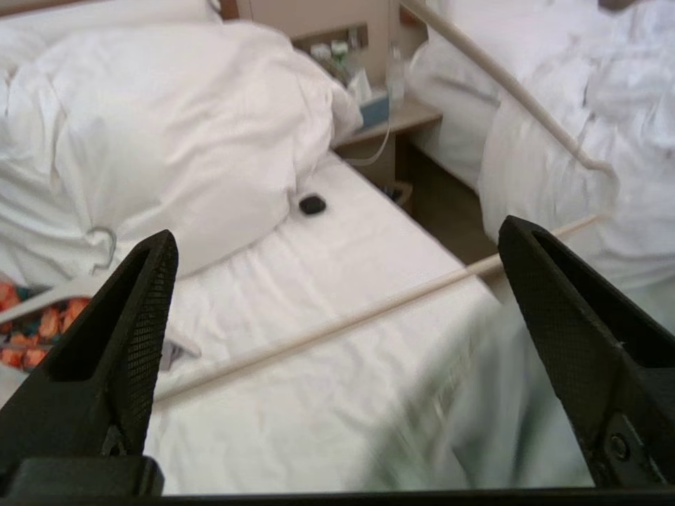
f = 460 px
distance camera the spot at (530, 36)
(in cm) About 131 cm.
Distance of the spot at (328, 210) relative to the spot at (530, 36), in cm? About 80 cm.
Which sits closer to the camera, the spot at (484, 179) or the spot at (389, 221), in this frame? The spot at (389, 221).
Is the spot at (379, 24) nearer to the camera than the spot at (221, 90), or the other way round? The spot at (221, 90).
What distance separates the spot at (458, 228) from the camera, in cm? About 184 cm.
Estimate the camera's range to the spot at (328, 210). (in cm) About 106 cm.
